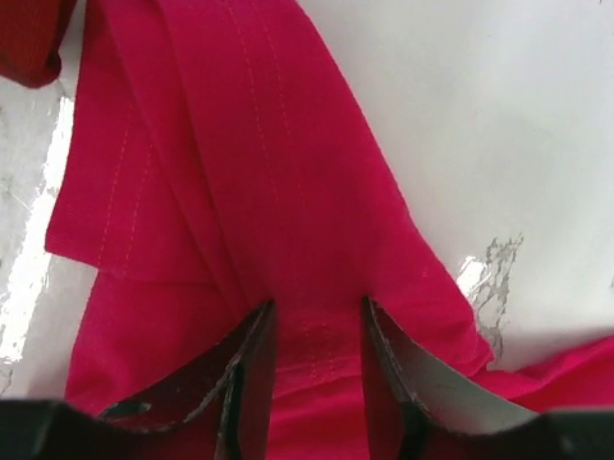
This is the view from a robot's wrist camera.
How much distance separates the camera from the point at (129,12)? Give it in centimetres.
About 12.1 cm.
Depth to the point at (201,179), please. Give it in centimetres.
Somewhere near 13.2 cm.
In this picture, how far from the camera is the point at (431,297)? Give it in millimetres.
154 mm or so.
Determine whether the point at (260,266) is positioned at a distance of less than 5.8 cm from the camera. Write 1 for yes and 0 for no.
0
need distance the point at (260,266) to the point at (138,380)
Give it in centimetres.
The distance is about 4.5 cm.
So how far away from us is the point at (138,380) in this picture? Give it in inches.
It's roughly 5.3 in from the lens.
